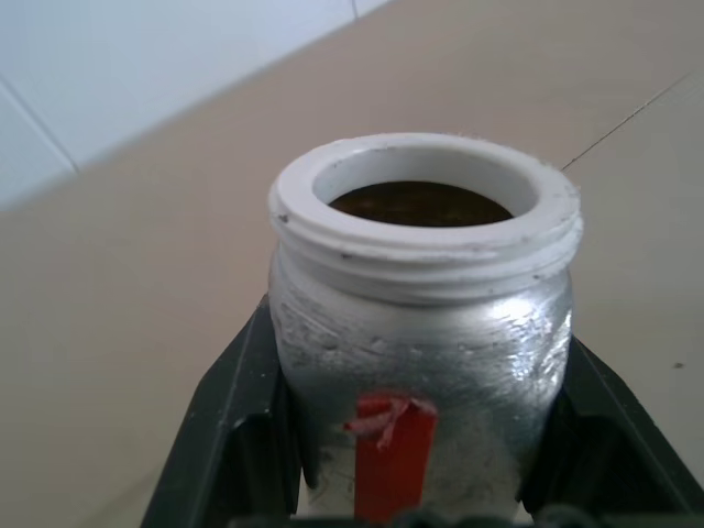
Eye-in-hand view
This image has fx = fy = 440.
From the viewpoint of this photo, the jar at 424,331 is 0.054m away.
From the viewpoint of this photo, the spot at pixel 461,157 is 0.068m away.
From the viewpoint of this photo, the spot at pixel 384,275 is 0.052m away.
